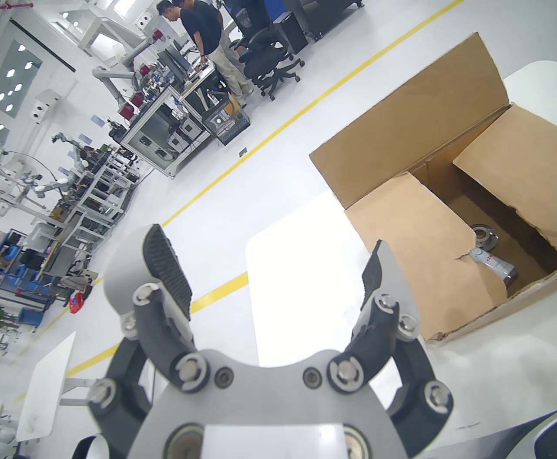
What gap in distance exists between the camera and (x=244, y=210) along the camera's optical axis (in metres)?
1.901

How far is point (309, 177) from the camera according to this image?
161.5 cm

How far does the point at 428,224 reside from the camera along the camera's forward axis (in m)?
0.278

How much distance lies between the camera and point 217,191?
2343mm

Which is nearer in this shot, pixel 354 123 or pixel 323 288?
pixel 354 123

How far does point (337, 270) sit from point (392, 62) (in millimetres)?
2128

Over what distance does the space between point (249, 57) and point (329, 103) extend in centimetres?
135.0

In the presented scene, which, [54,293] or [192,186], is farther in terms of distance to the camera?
[54,293]

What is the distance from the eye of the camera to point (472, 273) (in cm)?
22.7

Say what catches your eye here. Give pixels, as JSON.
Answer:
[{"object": "metal fitting", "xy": [485, 237]}]

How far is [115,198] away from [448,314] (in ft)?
18.037

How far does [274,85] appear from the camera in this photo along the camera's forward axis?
2.631m

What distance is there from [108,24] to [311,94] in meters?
6.537

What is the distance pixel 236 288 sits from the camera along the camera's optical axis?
4.973ft

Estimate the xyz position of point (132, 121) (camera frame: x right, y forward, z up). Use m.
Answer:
(-2.012, 2.910, 1.594)

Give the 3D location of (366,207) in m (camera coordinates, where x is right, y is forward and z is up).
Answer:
(0.162, 0.350, 0.041)

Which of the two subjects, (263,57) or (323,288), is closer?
(323,288)

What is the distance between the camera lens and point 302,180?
1.647 meters
